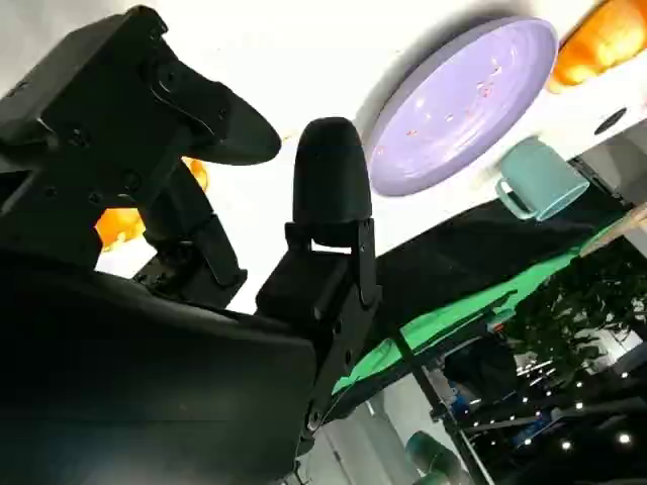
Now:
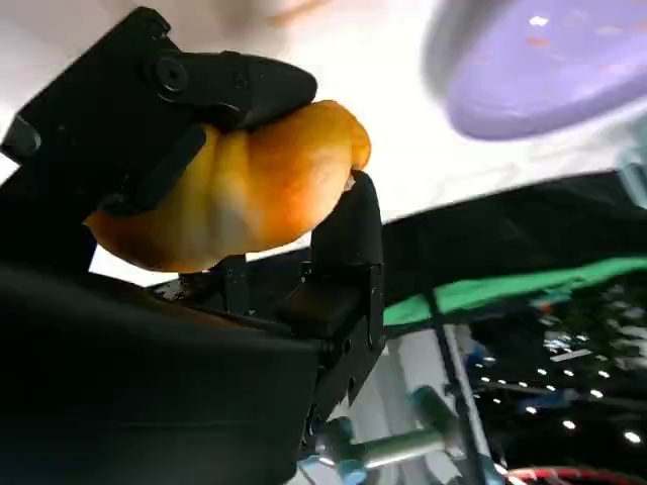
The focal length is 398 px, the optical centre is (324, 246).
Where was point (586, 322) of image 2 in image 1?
[543, 336]
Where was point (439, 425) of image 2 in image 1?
[441, 468]
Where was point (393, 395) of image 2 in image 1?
[391, 455]
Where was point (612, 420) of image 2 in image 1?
[602, 428]
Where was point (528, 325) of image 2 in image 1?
[496, 355]
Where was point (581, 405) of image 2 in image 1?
[571, 422]
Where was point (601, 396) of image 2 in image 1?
[583, 407]
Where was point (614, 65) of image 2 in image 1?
[462, 135]
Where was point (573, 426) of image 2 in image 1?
[570, 446]
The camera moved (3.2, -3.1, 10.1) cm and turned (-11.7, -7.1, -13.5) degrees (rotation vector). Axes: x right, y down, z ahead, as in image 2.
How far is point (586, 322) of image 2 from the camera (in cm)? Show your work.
Match in image 1: (543, 336)
Lens distortion: small
With the camera's turn undone = (543, 336) rotated by (11.7, 7.1, 13.5) degrees = (582, 313)
Parallax in y = 313 - 322 = -9 px, too small to triangulate
Depth ≈ 359.4 cm
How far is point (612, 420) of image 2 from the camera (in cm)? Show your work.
Match in image 1: (602, 428)
Lens distortion: small
With the camera's turn undone = (602, 428) rotated by (11.7, 7.1, 13.5) degrees = (610, 413)
Parallax in y = 413 - 420 = -7 px, too small to triangulate
Depth ≈ 413.4 cm
